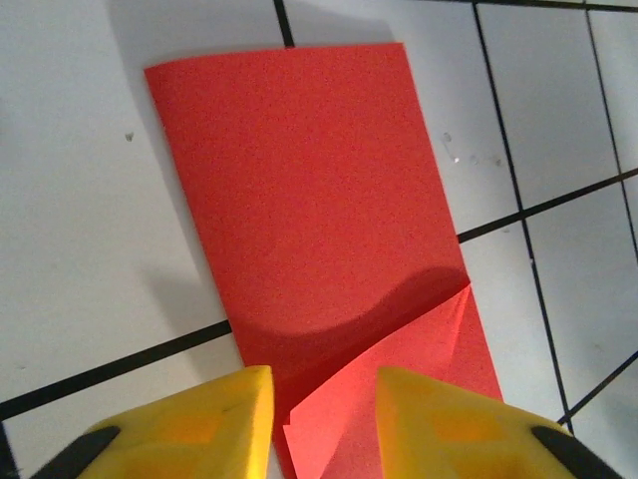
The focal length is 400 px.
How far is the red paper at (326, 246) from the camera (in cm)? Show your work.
Actual span: about 12.2 cm
Edge pixels: (271, 51), (373, 408)
Span in pixels = sqrt((373 - 271)^2 + (408 - 51)^2) = 371 px
Depth = focal length * actual span / span in pixels = 400 * 12.2 / 371 = 13.2 cm
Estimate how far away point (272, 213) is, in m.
0.121
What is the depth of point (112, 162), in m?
0.101
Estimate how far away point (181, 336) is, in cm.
10.6
